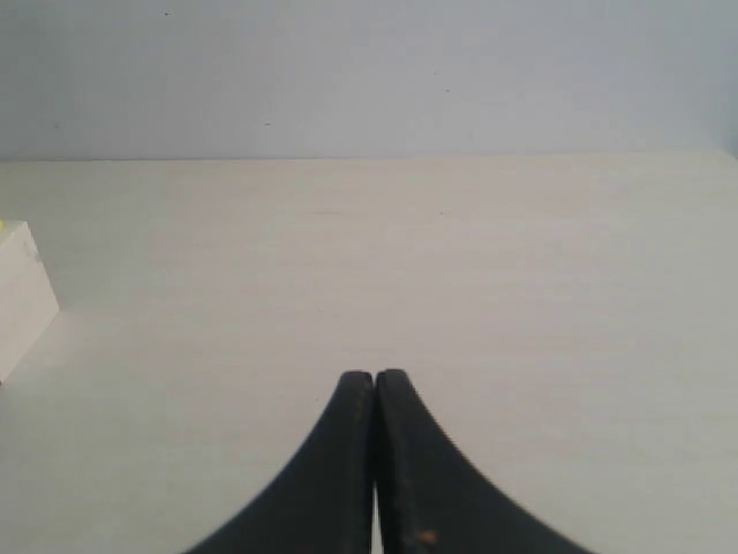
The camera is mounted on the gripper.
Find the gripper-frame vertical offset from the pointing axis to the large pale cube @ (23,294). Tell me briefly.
Move 9.2 centimeters down.

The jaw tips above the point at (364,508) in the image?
Yes.

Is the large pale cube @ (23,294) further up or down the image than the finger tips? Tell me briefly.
In the image, the large pale cube @ (23,294) appears further up.

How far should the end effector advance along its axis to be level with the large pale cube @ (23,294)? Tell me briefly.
26.9 centimeters or so.

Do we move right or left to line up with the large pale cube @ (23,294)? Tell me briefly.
For the large pale cube @ (23,294), it's left.

